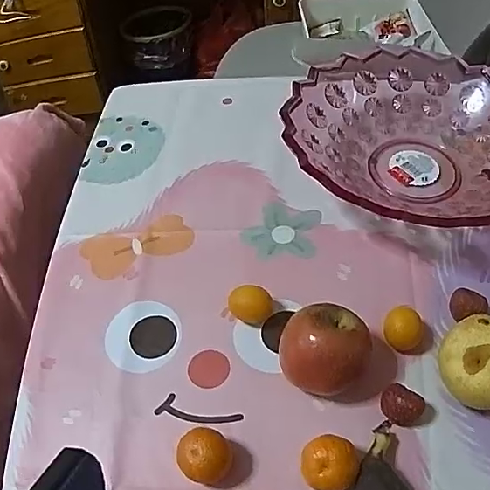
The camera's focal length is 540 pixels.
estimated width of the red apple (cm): 6.4
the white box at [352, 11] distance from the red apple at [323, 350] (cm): 89.4
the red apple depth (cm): 36.8
